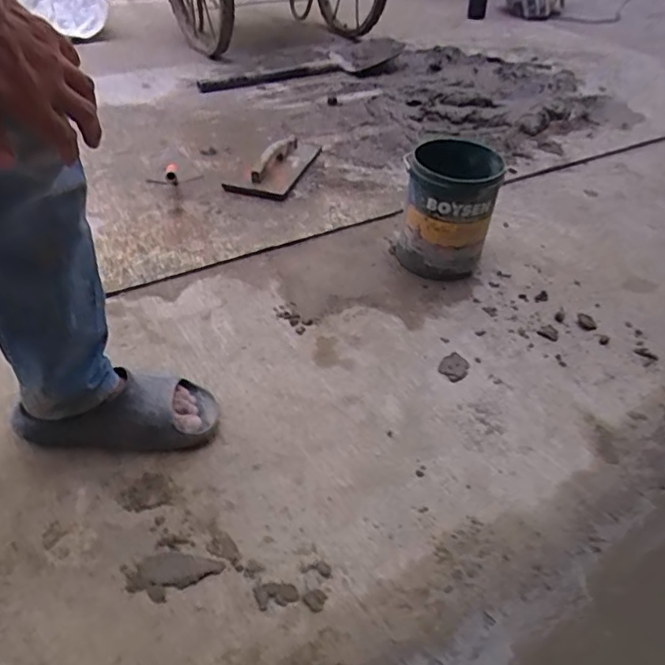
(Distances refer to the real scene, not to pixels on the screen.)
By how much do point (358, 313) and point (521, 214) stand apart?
0.516 meters

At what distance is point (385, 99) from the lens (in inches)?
65.48

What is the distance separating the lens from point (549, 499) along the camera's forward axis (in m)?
0.727

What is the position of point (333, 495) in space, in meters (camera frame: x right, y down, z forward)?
(0.002, 0.209, 0.721)

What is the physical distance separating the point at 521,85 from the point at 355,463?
1.462m

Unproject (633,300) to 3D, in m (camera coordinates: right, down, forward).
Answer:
(0.566, -0.060, 1.057)

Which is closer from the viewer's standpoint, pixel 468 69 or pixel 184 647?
pixel 184 647

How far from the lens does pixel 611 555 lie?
67.5cm

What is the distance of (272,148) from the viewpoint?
4.369ft

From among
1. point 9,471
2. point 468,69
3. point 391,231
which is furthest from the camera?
point 468,69

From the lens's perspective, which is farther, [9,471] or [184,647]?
[9,471]

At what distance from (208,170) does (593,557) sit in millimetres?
1126

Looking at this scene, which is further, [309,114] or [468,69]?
[468,69]

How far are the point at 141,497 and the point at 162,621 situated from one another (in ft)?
0.532

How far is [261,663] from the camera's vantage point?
57.4 cm

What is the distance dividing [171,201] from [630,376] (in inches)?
38.52

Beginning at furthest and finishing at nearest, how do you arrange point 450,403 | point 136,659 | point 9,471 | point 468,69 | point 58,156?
point 468,69 > point 450,403 > point 9,471 > point 136,659 > point 58,156

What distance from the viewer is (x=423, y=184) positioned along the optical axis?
3.235 feet

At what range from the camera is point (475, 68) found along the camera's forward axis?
181.5 cm

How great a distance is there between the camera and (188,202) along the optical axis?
1226 millimetres

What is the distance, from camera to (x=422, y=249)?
3.491 feet

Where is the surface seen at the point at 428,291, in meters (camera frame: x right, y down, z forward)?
(0.183, -0.079, 1.071)

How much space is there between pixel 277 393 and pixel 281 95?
121.6 centimetres
